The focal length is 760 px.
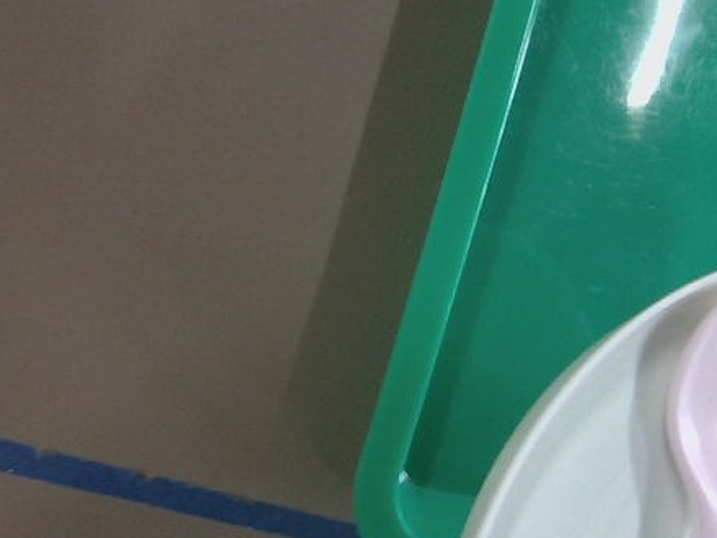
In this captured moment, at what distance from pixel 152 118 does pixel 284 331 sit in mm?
78

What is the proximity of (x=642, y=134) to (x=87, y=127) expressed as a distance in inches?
7.42

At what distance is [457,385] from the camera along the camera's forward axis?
0.869 ft

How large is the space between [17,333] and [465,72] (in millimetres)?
165

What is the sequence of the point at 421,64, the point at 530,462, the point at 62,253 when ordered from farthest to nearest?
1. the point at 421,64
2. the point at 62,253
3. the point at 530,462

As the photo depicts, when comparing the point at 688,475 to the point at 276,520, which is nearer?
the point at 688,475

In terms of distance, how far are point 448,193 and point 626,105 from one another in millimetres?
89

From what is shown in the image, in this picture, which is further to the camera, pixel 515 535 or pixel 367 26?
pixel 367 26

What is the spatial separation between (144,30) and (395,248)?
0.336 ft

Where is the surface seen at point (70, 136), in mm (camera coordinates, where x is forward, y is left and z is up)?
(230, 85, 39)

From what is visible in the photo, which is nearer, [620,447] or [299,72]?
[620,447]

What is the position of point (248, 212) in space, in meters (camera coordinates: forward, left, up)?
(0.243, 0.035, 0.018)

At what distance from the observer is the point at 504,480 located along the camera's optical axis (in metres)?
0.153

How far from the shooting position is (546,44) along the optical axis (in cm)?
26.2

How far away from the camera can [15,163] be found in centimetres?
22.7

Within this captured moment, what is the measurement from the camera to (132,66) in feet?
0.761

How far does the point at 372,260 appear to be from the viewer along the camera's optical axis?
0.254m

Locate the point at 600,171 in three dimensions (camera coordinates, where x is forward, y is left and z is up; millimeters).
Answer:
(271, -87, 35)

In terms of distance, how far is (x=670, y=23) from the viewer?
0.272 meters

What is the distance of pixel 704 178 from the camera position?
0.281m

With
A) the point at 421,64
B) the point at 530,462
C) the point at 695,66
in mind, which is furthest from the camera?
the point at 695,66

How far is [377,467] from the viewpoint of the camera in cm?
23.1

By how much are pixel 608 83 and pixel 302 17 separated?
0.110 metres
